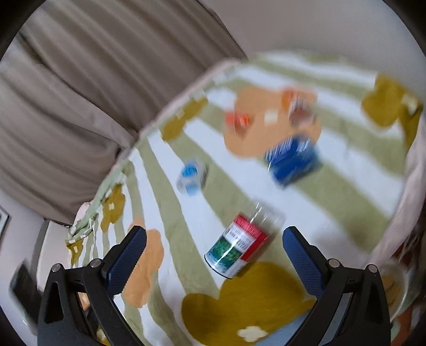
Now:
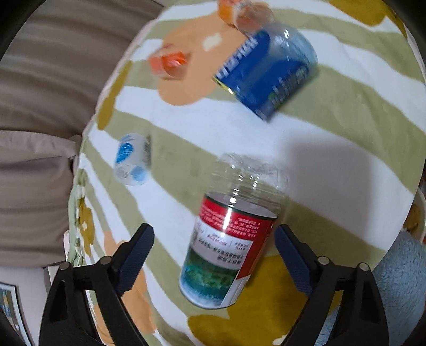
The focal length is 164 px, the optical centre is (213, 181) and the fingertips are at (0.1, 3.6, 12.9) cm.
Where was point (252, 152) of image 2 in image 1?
[269, 203]
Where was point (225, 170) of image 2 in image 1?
[251, 207]
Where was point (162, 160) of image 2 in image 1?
[213, 186]
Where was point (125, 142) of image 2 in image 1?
[192, 164]
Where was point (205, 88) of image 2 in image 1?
[256, 151]
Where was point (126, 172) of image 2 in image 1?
[183, 184]
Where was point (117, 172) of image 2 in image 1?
[179, 181]
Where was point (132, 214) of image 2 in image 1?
[172, 214]
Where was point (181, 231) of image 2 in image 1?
[212, 234]
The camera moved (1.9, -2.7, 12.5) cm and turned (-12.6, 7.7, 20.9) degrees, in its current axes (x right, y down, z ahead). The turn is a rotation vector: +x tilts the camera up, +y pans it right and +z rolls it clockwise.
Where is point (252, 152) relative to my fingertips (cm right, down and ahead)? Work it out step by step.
In image 1: (269, 203)
Lens distortion: small
Corrected for the turn = (269, 203) rotated by (12.6, -7.7, -20.9) degrees = (244, 150)
Parallax in x = 244 - 252 = -8 px, too small to triangulate
Depth by eye ~ 15.5 cm
Right of the camera = (x - centre x) * depth / focal length = (252 - 213) * 15.5 / 164 = 3.7 cm
Down from the camera = (y - centre y) * depth / focal length = (152 - 181) * 15.5 / 164 = -2.7 cm
From the fingertips = (right, down, depth) - fingertips = (3.7, -2.7, 15.5) - (0.1, 3.6, 12.9) = (3.6, -6.3, 2.6) cm
If I closed now, would that point be between the fingertips? no
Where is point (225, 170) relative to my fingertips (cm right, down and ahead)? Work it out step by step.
In image 1: (251, 207)
Lens distortion: small
Corrected for the turn = (251, 207) rotated by (12.6, -7.7, -20.9) degrees = (229, 160)
Parallax in y = 160 - 170 = -10 px
Pixels from centre = 160 - 181 = -21 px
Depth = (focal length * move down - pixels from centre * move ahead) / parallax = (164 * (-2.7) - (-21) * 12.5) / (-10) = (-442.8 - (-262.5)) / (-10) = -180.3 / (-10) = 18.0 cm
Right of the camera = (x - centre x) * depth / focal length = (225 - 213) * 18.0 / 164 = 1.3 cm
Down from the camera = (y - centre y) * depth / focal length = (170 - 181) * 18.0 / 164 = -1.2 cm
From the fingertips = (right, down, depth) - fingertips = (1.3, -1.2, 18.0) - (0.1, 3.6, 12.9) = (1.2, -4.8, 5.1) cm
If I closed now, would that point be between the fingertips? no
